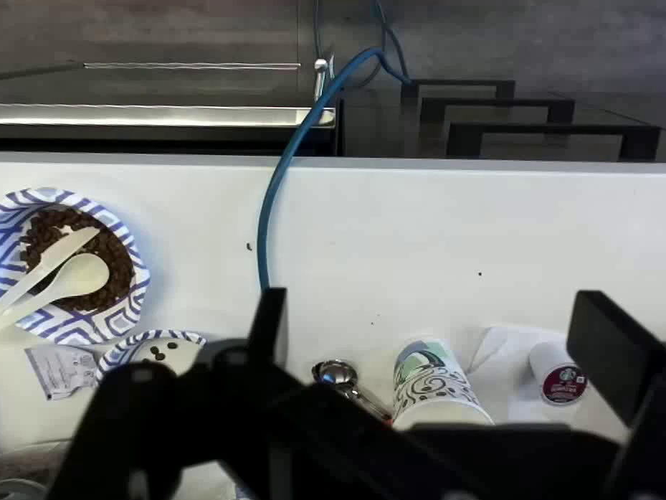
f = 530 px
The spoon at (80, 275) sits 48.2 centimetres from the camera.
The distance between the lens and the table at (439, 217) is 47.1 centimetres.
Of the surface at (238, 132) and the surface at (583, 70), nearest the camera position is the surface at (238, 132).
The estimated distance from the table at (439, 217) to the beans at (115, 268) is 30.0 centimetres.
